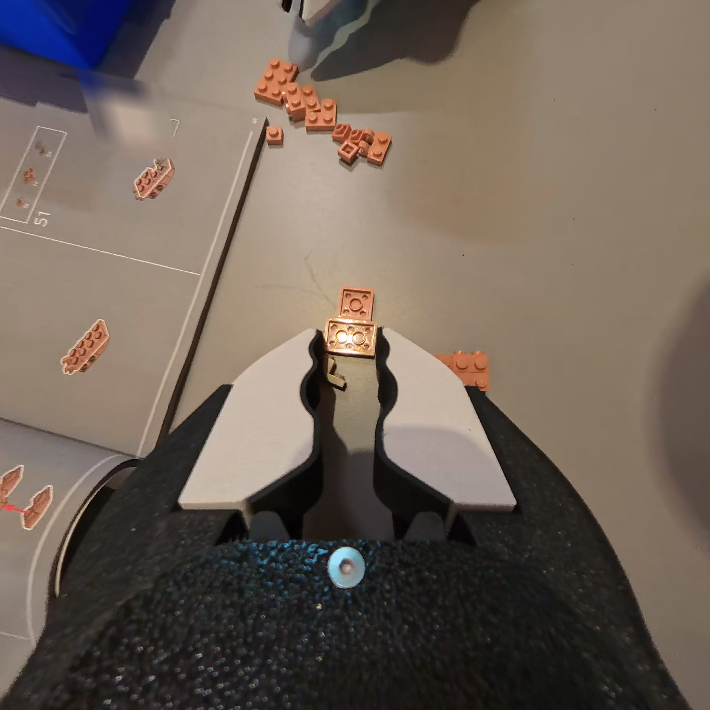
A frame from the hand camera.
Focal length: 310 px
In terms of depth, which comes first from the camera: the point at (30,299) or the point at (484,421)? Of the point at (30,299) and the point at (484,421), the lower depth value goes to the point at (484,421).
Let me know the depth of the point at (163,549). The camera is separated from the point at (163,549) by 5.4 centimeters.
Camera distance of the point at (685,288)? Measured from the camera, the point at (685,288) is 14.6 centimeters away.
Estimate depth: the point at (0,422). The point at (0,422) is at a depth of 12.7 centimeters.
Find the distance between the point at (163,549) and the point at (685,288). Taking depth into account, the point at (163,549) and the point at (685,288) are 22.0 centimeters apart.
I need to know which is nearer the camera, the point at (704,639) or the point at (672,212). Comparing the point at (704,639) with the point at (672,212), the nearer to the camera is the point at (704,639).
